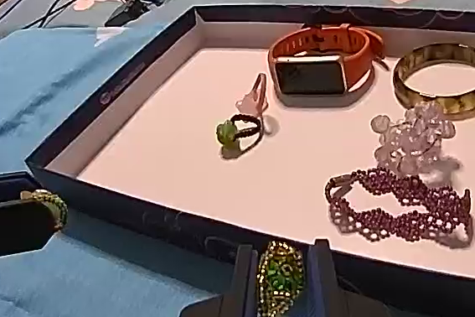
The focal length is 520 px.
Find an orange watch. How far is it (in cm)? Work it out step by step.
Location: (315, 59)
Endpoints: (268, 59), (376, 59)
Apparent span = 376 − 268 = 108 px
Real span ≈ 6.6 cm
Distance from the camera = focal length × real span ÷ apparent span = 520 × 6.6 ÷ 108 = 31.8 cm
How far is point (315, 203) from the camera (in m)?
0.245
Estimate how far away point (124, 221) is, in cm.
25.4
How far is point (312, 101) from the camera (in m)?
0.309
